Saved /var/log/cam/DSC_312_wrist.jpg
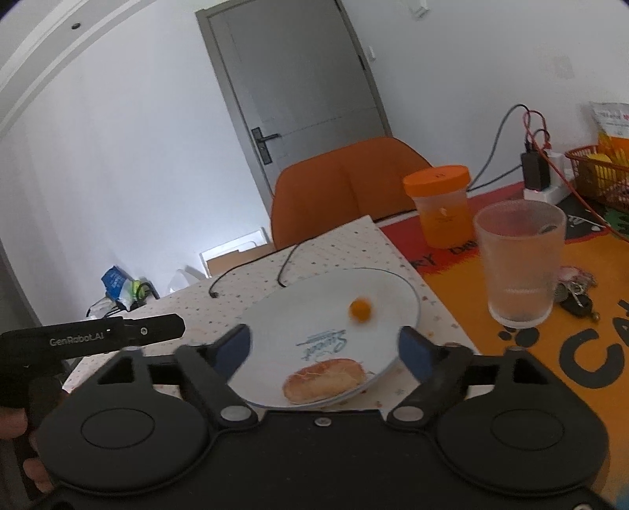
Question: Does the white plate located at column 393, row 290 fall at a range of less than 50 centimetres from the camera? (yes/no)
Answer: yes

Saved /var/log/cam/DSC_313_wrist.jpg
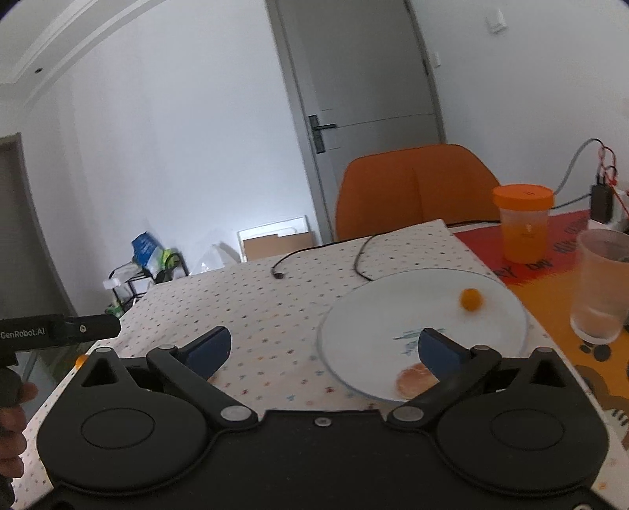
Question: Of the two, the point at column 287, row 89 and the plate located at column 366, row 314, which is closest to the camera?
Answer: The plate located at column 366, row 314.

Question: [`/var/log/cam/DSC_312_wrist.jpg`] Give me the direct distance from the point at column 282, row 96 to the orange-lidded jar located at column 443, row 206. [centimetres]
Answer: It comes to 150.9 centimetres.

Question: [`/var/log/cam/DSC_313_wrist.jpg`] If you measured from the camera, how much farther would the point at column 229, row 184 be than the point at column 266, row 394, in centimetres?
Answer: The point at column 229, row 184 is farther by 148.8 centimetres.

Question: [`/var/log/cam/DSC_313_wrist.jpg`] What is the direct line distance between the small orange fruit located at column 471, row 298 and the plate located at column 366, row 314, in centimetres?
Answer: The distance is about 12.0 centimetres.

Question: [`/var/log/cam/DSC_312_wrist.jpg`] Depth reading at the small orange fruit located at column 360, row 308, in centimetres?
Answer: The camera is 30.8 centimetres from the small orange fruit located at column 360, row 308.

